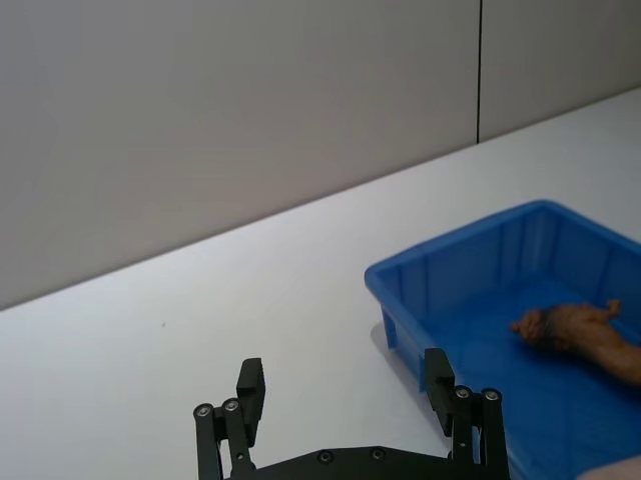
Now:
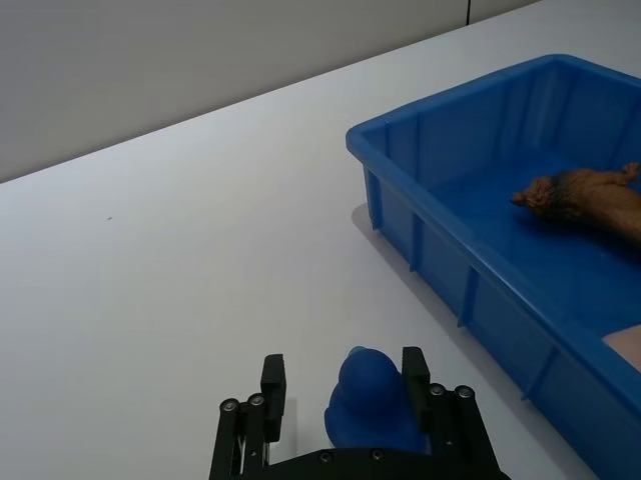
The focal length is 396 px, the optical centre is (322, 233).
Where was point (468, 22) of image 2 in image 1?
[478, 141]
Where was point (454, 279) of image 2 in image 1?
hidden
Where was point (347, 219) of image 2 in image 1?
[365, 337]
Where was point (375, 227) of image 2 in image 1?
[390, 346]
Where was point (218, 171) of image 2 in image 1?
[256, 283]
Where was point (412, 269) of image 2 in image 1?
[421, 389]
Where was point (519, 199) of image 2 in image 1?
[515, 329]
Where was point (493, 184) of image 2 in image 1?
[495, 308]
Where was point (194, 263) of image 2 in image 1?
[234, 372]
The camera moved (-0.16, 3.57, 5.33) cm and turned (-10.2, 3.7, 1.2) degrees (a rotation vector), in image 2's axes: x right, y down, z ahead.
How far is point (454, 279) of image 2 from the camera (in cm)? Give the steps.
Match in image 1: hidden, so can't triangulate
Depth by eye: about 19.5 cm
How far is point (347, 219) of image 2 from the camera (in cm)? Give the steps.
Match in image 1: (365, 337)
Lens distortion: small
With the camera's turn undone = (365, 337) rotated by (10.2, -3.7, -1.2) degrees = (340, 263)
Parallax in y = 263 - 219 = 44 px
Pixels from centre = 263 - 233 = 30 px
Depth = (focal length * move down - pixels from centre * move ahead) / parallax = (396 * 3.57 - 30 * 5.33) / 44 = (1413.72 - 159.9) / 44 = 1253.82 / 44 = 28.5 cm
